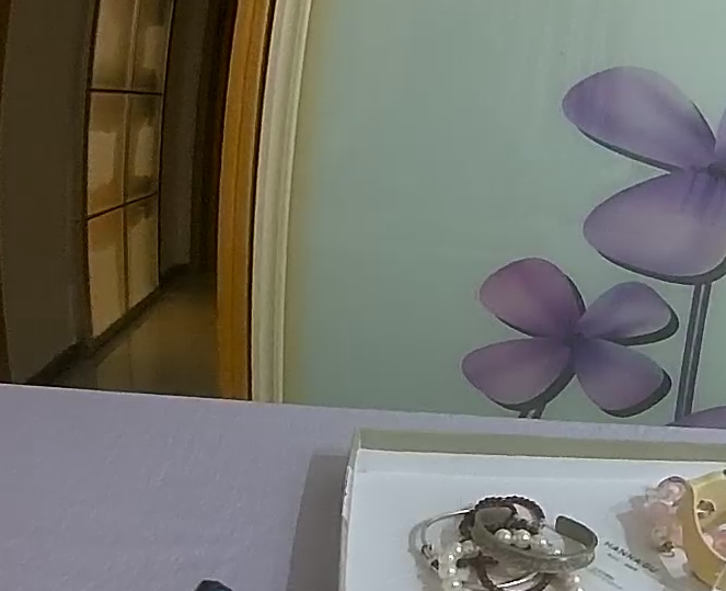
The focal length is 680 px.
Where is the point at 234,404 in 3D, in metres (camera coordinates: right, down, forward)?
(-0.098, 0.078, 0.499)

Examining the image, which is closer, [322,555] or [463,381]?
[322,555]

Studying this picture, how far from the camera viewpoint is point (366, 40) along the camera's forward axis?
74.5 centimetres

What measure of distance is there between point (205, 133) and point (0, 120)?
2.08 metres

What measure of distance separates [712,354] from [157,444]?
71.6 cm

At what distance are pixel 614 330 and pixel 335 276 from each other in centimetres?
35.8

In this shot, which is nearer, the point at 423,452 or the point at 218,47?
the point at 423,452

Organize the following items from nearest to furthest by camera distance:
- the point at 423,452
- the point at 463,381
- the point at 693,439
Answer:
the point at 423,452 → the point at 693,439 → the point at 463,381

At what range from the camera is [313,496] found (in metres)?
0.38

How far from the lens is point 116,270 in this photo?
9.679 feet

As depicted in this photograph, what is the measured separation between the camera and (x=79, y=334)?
2.58m

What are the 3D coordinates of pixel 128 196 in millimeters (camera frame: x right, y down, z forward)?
(-1119, -485, 3036)

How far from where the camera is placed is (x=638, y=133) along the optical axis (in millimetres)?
748

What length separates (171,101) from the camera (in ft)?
11.37

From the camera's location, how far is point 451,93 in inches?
29.69

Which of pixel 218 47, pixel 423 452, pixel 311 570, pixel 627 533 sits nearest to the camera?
pixel 311 570

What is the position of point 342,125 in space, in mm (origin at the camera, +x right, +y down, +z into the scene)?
(-30, -198, 771)

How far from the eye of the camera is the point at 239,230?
784 millimetres

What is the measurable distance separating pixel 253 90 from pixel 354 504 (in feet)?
1.73

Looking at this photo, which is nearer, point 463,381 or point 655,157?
point 655,157

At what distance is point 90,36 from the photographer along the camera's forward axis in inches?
91.53

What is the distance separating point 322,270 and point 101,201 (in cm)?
221.4

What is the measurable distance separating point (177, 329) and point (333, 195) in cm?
252.0
